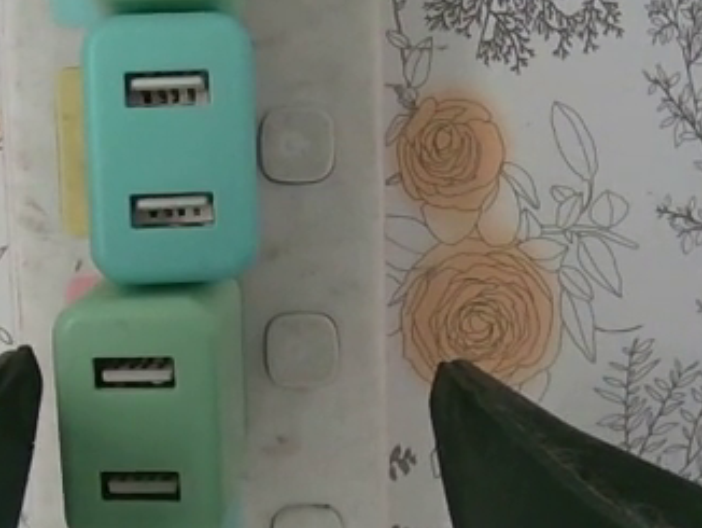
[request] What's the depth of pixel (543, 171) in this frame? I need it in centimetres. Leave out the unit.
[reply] 21.3
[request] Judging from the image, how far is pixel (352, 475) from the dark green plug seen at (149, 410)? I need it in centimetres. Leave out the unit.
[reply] 6.7
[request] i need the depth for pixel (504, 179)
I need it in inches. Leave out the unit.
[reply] 8.3
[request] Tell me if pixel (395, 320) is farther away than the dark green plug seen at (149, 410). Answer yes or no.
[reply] Yes.
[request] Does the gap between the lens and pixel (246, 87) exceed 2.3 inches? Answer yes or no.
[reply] Yes.
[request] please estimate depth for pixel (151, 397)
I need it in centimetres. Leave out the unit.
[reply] 12.5
